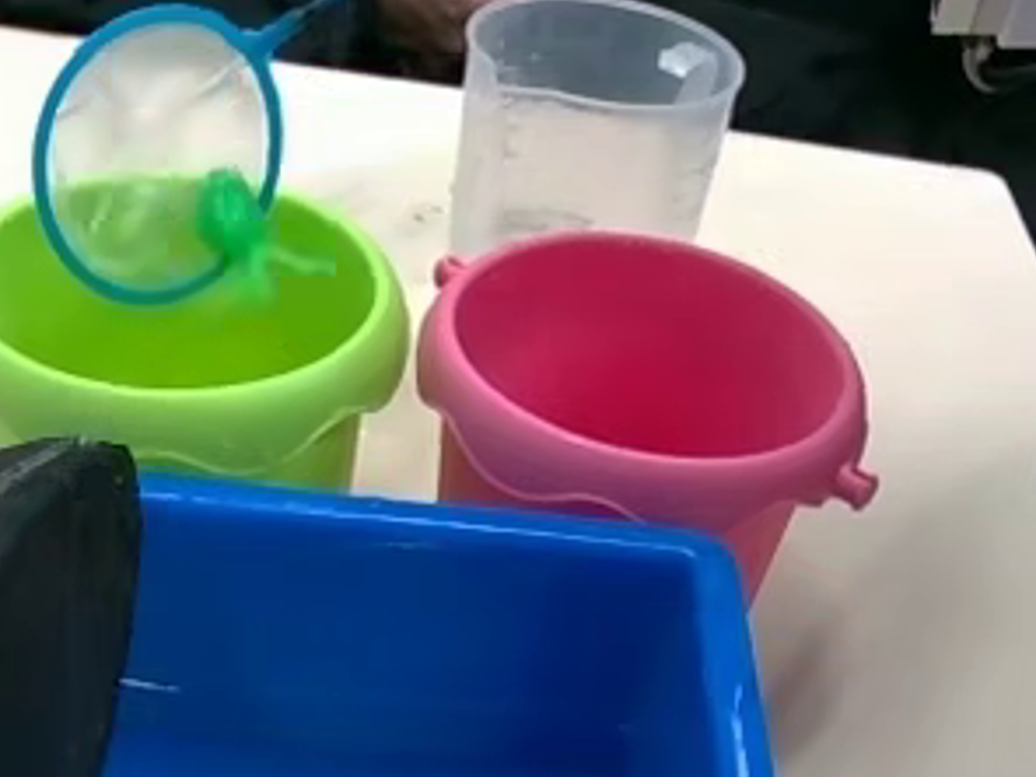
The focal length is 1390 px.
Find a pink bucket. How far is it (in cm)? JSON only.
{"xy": [631, 379], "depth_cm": 40.6}
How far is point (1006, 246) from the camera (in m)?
0.650
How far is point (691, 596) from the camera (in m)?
0.300
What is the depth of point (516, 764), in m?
0.335
